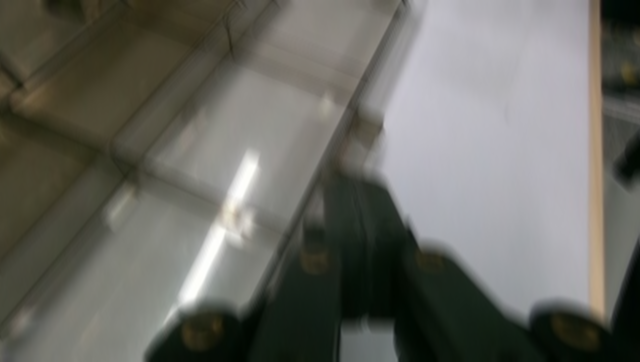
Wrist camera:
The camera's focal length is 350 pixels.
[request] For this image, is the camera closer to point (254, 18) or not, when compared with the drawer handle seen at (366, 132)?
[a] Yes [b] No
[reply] b
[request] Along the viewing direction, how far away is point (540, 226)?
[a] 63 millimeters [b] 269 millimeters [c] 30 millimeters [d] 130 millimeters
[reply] d
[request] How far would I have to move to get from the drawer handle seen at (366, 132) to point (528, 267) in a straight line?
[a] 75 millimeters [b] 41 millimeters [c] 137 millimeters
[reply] a
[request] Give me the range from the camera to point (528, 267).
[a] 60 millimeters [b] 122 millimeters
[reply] b
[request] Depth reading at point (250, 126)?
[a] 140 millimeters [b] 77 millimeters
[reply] a
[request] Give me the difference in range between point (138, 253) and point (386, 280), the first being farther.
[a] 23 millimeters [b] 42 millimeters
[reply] b
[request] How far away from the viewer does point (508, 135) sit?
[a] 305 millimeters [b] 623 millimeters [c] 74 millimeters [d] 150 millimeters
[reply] d
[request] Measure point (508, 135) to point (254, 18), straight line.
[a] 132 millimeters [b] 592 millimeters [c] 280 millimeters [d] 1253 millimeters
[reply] a
